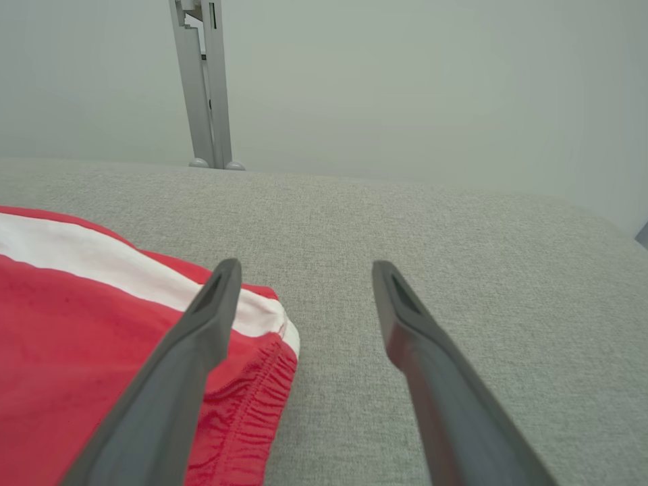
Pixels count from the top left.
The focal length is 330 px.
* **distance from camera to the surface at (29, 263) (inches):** 7.1
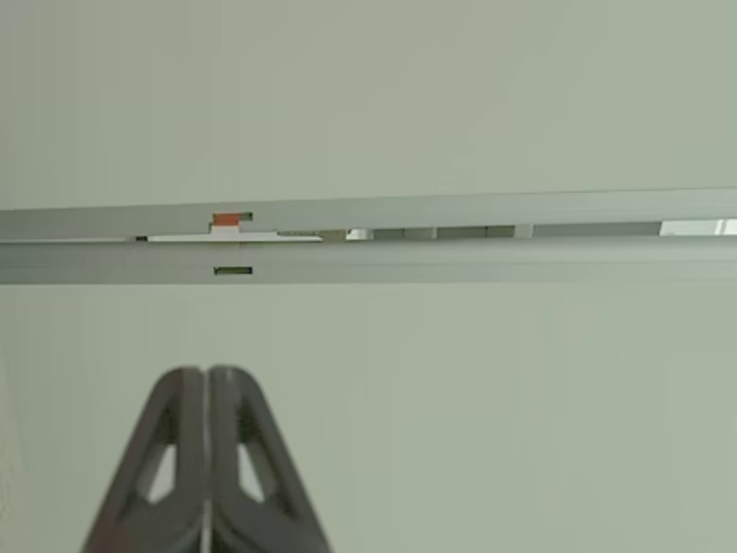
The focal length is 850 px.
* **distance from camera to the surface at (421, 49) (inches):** 27.3
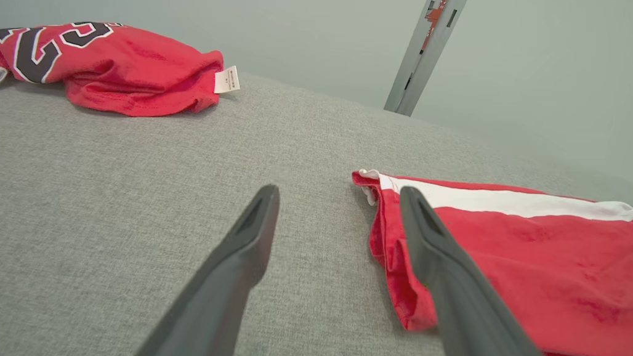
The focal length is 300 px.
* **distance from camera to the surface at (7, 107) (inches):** 10.2
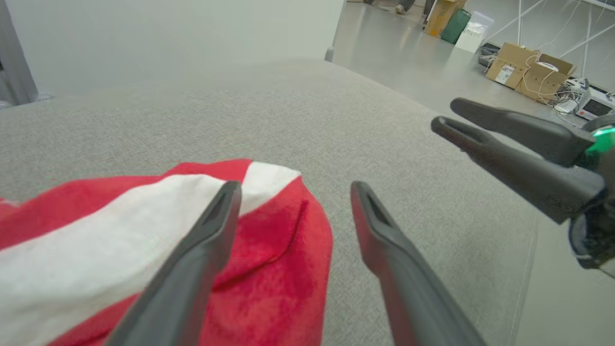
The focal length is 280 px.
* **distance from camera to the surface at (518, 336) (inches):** 8.4
